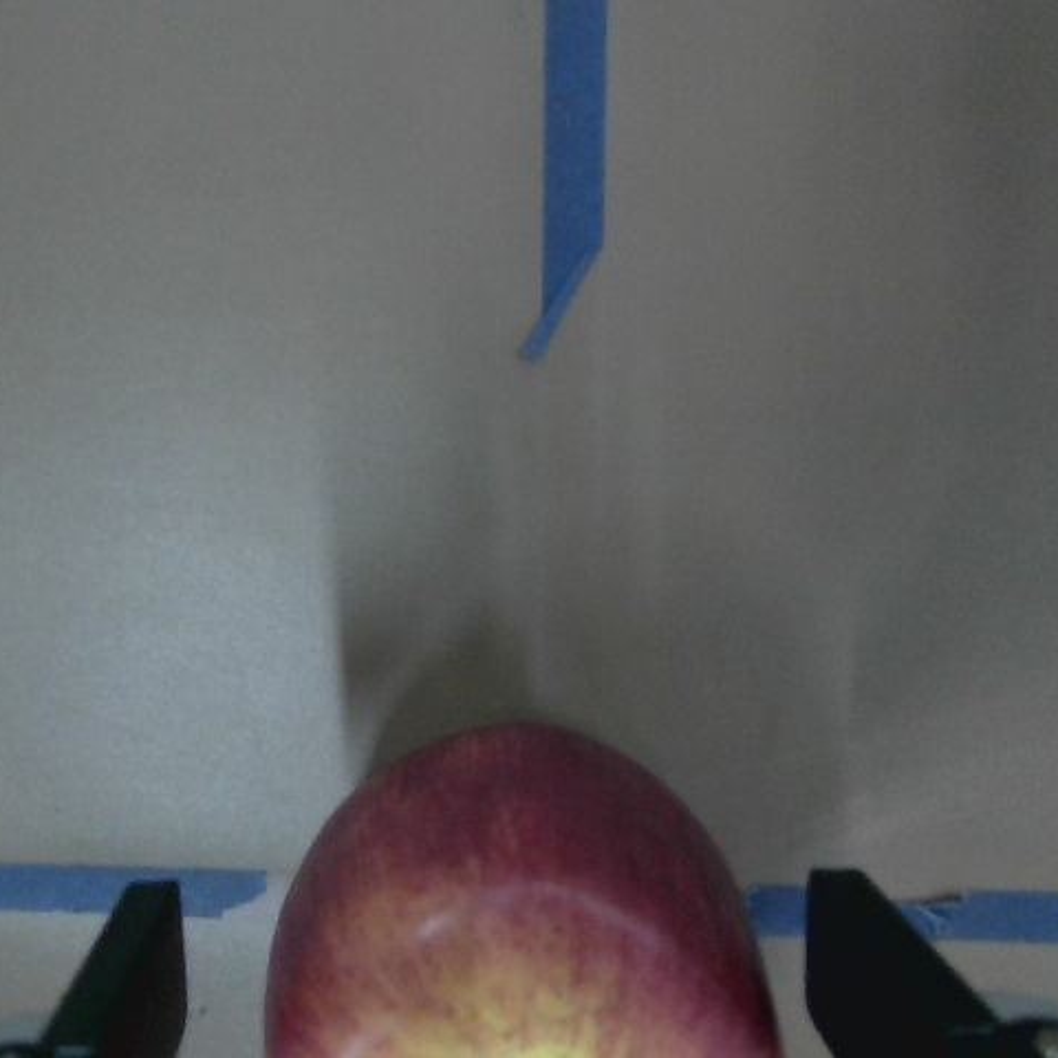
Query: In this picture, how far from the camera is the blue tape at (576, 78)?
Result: 16 cm
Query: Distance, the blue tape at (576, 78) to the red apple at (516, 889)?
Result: 12 cm
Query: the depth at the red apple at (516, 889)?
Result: 13 cm
